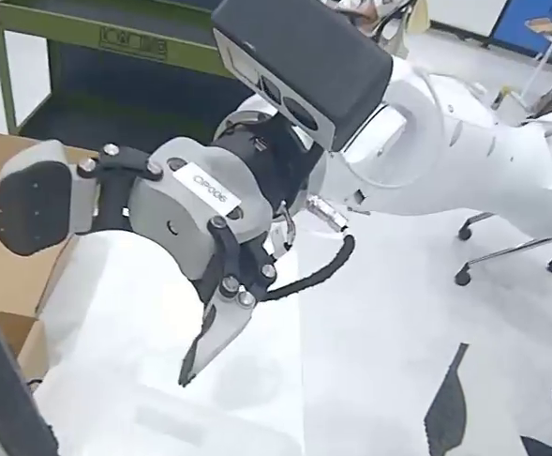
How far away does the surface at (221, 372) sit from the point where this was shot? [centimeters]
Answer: Roughly 46.1 centimeters.
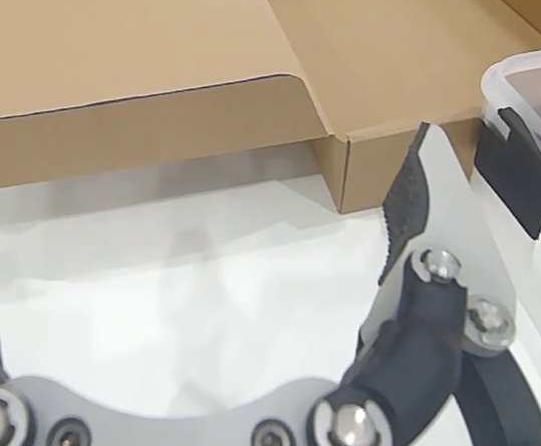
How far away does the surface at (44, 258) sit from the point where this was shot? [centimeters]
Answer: Roughly 28.6 centimeters.
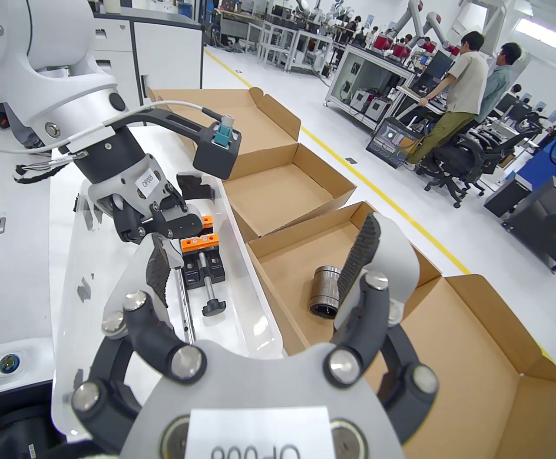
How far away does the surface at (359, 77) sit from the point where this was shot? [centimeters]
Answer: Roughly 308.3 centimeters.
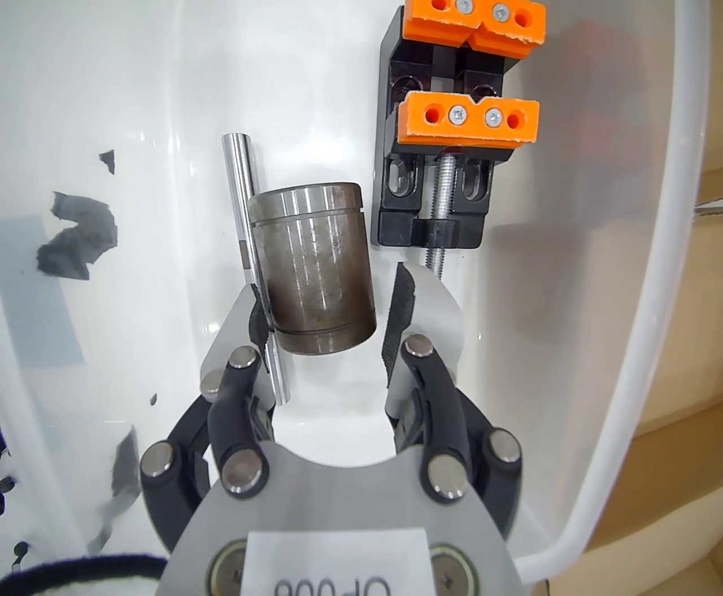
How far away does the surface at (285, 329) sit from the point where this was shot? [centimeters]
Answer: Roughly 12.8 centimeters.
